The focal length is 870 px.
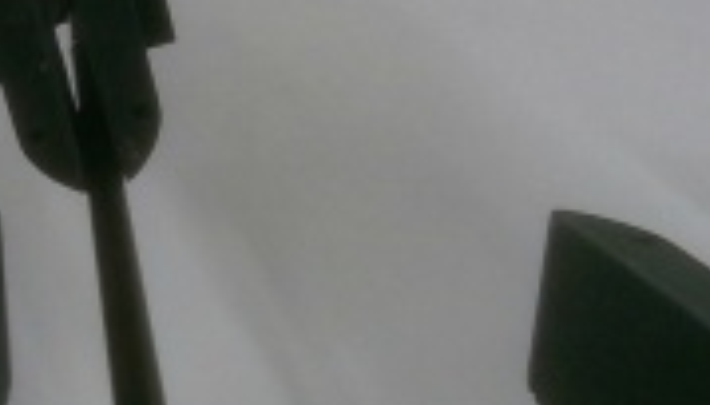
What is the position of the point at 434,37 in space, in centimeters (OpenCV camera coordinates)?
(2.8, -6.2, 33.5)

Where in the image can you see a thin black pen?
[128,331]

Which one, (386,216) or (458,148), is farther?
(458,148)

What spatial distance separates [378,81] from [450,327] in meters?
0.112

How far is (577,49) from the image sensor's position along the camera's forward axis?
1.104ft

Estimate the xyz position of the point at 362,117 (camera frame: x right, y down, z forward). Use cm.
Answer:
(0.1, -2.8, 29.2)

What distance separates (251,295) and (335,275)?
0.024m

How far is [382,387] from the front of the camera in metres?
0.209

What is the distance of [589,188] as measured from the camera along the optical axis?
0.275 meters

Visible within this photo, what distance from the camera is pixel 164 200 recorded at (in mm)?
252

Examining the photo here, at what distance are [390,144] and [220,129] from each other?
0.055m

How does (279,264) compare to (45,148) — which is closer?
(45,148)

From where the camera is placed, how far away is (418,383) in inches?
8.32

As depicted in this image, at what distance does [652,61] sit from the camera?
33.4 centimetres

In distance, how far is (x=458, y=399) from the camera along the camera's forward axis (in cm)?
20.9

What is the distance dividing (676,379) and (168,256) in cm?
17.2

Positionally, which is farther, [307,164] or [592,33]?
[592,33]

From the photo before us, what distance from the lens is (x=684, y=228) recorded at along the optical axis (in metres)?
0.264
